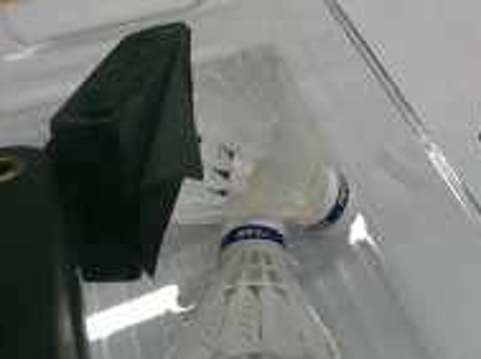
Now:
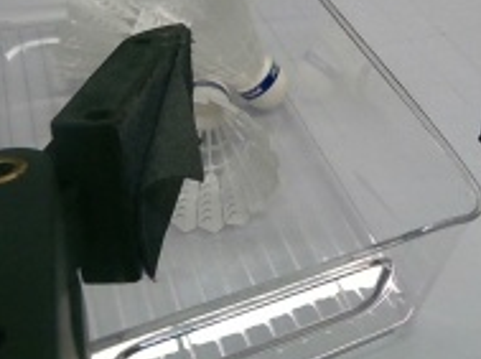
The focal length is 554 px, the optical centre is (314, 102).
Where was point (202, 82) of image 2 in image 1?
[246, 226]
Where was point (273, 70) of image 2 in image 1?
[342, 193]
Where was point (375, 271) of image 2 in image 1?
out of view
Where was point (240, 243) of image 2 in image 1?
out of view
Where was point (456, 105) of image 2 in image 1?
out of view
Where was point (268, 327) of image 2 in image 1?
out of view
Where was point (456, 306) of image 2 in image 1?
out of view
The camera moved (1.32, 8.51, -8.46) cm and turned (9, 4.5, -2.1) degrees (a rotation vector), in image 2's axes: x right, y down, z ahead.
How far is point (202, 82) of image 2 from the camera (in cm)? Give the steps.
Same point in image 1: (246, 226)
Lens distortion: small
With the camera's turn undone = (246, 226) rotated by (-9, -4.5, 2.1) degrees = (190, 320)
Disparity in y = 320 − 82 = 238 px
Pixels from centre = 320 − 102 = 218 px
Depth = (focal length × move down − pixels from centre × move ahead) ÷ disparity = (554 × 8.51 − 218 × (-8.46)) ÷ 238 = (4714.54 − (-1844.28)) ÷ 238 = 6558.82 ÷ 238 = 27.6 cm
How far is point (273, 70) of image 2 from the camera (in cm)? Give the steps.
Same point in image 1: (342, 193)
Lens distortion: small
With the camera's turn undone = (342, 193) rotated by (-9, -4.5, 2.1) degrees = (294, 286)
Disparity in y = 286 − 70 = 216 px
Pixels from centre = 286 − 102 = 184 px
Depth = (focal length × move down − pixels from centre × move ahead) ÷ disparity = (554 × 8.51 − 184 × (-8.46)) ÷ 216 = (4714.54 − (-1556.64)) ÷ 216 = 6271.18 ÷ 216 = 29.0 cm
